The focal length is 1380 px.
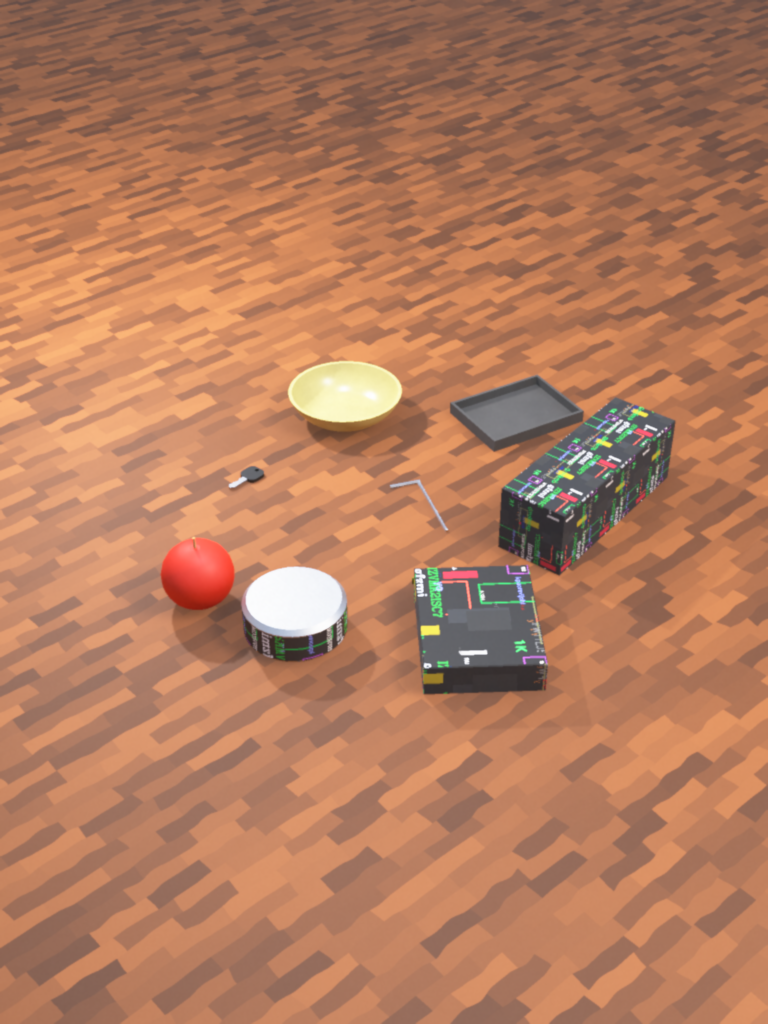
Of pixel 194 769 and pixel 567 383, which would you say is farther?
pixel 567 383

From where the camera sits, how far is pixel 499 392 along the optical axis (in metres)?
1.411

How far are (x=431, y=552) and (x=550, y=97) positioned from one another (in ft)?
3.648

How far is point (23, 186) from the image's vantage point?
1.838m

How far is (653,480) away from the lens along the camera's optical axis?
127.8cm

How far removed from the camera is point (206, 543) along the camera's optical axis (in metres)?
1.140

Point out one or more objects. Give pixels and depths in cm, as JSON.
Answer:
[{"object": "bowl", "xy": [345, 395], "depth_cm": 141.3}, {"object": "hex key", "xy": [426, 496], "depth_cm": 127.8}]

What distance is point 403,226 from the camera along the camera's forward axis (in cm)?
173.7

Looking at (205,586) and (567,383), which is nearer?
(205,586)

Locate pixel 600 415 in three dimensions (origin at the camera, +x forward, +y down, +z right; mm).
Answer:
(1271, -89, 199)

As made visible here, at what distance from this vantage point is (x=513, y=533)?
1.200m

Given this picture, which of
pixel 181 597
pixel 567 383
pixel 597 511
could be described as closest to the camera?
pixel 181 597

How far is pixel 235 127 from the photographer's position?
1998 mm

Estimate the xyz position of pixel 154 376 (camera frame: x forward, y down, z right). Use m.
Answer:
(1.454, -0.142, -0.241)

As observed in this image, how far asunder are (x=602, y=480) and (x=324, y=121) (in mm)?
1024

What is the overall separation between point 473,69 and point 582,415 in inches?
39.73

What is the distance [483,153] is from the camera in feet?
6.295

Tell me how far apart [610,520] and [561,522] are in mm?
93
